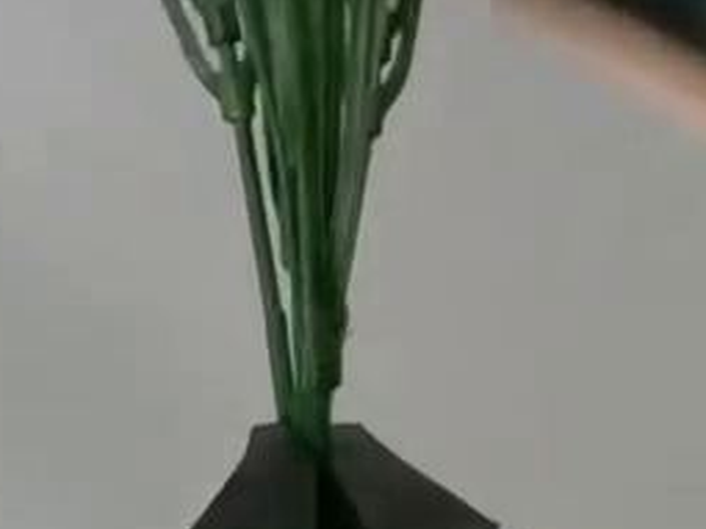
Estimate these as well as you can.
What's the depth to point <679, 51>? A rough figure will do. 15 inches.
What distance is there between point <239, 366> and point <629, 278>? A rough figure will do. 6 inches.
Tell me the distance from the viewpoint to point <629, 278>. A rough figure will do. 14 inches.
